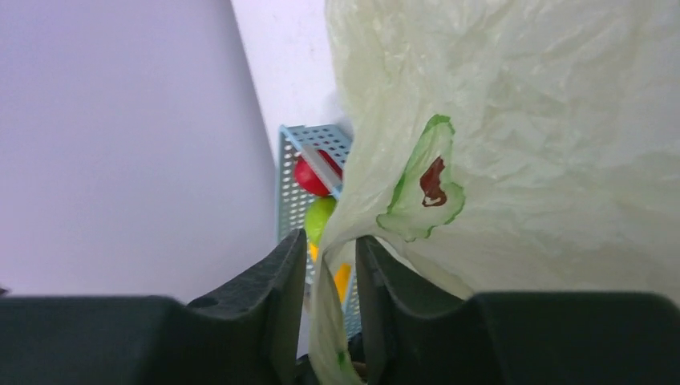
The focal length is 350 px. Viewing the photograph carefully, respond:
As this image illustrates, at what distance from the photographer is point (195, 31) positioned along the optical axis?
76.0 centimetres

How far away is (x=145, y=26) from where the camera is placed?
0.715 metres

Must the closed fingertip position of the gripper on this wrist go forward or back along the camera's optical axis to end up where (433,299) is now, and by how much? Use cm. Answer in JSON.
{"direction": "back", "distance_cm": 7.6}

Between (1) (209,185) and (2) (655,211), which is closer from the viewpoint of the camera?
(2) (655,211)

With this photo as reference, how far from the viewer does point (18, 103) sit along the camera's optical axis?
615 mm

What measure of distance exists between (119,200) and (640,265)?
2.535ft

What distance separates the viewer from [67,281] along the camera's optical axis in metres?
0.633

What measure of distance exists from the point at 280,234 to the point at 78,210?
0.390 m

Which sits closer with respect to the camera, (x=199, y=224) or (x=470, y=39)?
(x=470, y=39)

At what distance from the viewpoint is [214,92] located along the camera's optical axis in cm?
77.3

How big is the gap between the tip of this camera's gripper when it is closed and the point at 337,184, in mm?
232

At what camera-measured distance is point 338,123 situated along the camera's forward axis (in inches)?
19.46

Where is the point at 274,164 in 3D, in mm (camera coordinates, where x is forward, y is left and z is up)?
(828, 149, 65)

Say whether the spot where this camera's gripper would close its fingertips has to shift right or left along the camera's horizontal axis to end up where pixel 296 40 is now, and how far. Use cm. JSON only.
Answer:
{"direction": "left", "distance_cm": 6.1}

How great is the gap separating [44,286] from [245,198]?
15.55 inches

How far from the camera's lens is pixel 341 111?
0.482 metres

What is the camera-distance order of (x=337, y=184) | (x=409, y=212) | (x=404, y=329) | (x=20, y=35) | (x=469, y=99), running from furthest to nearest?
1. (x=20, y=35)
2. (x=337, y=184)
3. (x=469, y=99)
4. (x=409, y=212)
5. (x=404, y=329)

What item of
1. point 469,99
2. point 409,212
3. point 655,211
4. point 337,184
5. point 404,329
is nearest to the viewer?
point 404,329

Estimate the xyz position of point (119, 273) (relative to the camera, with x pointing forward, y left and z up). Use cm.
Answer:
(67.1, 42.4, -15.9)

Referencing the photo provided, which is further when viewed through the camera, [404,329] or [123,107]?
[123,107]

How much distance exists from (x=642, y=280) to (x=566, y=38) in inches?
6.42

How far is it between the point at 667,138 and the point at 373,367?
22.2cm

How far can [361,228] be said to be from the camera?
16.4cm

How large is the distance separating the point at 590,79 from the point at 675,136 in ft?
0.183

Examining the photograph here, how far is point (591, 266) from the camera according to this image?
0.240 meters

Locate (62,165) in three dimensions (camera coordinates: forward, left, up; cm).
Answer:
(63.8, 51.1, 4.9)

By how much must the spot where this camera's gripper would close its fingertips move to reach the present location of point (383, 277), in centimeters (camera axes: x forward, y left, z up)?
(-6.0, -1.5, -0.4)
